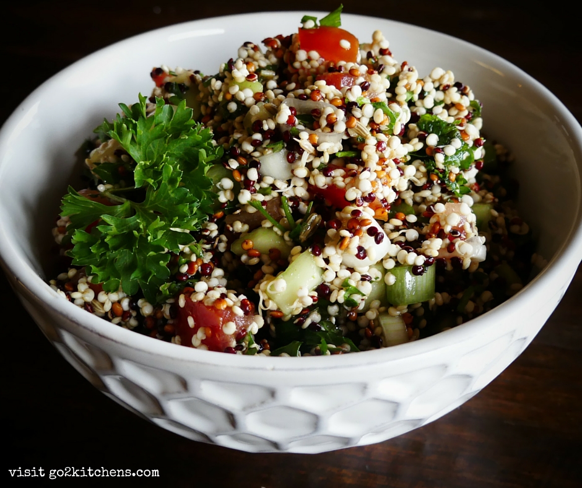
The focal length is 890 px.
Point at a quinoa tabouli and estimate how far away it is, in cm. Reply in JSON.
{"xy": [295, 204], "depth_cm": 23.1}
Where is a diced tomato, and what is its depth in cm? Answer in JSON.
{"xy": [209, 324], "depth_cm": 21.5}
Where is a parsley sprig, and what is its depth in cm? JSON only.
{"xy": [148, 202], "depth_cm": 22.4}
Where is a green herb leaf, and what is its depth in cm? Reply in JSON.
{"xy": [438, 128], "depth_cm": 24.5}
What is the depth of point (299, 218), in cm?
23.4
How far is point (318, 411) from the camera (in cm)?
20.2
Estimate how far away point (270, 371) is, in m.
0.190
